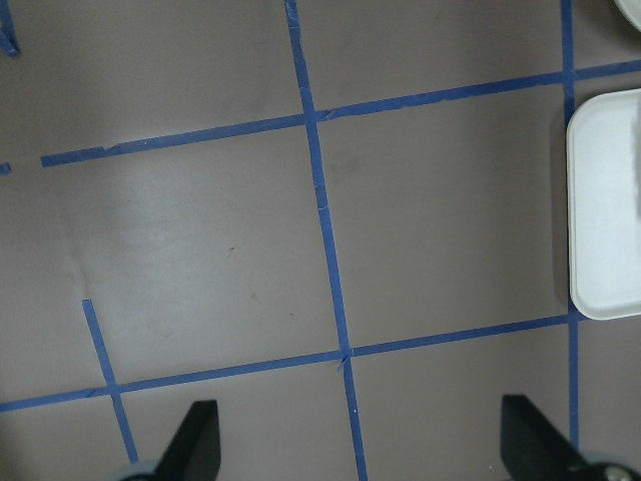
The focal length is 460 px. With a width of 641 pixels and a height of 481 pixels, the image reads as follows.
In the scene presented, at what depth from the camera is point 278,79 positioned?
0.415m

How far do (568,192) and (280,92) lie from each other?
0.289 metres

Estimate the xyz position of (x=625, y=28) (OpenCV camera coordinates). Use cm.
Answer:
(26.9, -18.8, 41.3)

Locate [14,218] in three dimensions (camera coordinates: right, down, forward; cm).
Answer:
(-29.7, -1.7, 43.8)

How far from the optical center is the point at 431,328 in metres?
0.480

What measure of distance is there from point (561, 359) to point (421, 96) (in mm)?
315

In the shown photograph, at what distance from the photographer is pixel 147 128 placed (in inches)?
16.59

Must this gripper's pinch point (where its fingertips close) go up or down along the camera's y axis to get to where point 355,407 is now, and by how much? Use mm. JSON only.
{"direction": "down", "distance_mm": 124}

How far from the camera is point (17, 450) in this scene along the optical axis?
0.501 m

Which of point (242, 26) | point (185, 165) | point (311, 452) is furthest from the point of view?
point (311, 452)

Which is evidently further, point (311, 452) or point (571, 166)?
point (311, 452)

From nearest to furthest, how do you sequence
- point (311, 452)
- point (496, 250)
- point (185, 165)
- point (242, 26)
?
point (242, 26) → point (185, 165) → point (496, 250) → point (311, 452)

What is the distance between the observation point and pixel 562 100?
1.402 feet

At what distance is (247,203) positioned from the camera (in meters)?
0.442

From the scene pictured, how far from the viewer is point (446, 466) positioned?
524mm

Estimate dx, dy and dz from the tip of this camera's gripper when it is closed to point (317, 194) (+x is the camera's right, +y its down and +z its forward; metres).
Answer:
(-0.019, -0.100, 0.282)

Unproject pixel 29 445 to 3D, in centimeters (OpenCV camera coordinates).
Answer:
(-32.4, 22.7, 50.0)

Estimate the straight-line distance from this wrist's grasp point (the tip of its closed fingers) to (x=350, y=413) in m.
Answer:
0.367

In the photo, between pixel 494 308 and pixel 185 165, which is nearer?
pixel 185 165

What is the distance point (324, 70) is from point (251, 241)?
0.172 metres

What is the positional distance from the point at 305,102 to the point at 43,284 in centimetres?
31.2

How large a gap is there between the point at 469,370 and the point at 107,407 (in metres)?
0.387

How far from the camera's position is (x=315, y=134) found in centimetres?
42.8

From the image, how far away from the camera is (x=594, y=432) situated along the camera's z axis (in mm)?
520

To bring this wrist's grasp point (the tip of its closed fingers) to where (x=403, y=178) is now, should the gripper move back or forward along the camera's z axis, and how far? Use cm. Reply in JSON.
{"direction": "forward", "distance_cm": 28.1}

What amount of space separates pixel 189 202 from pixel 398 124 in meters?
0.209
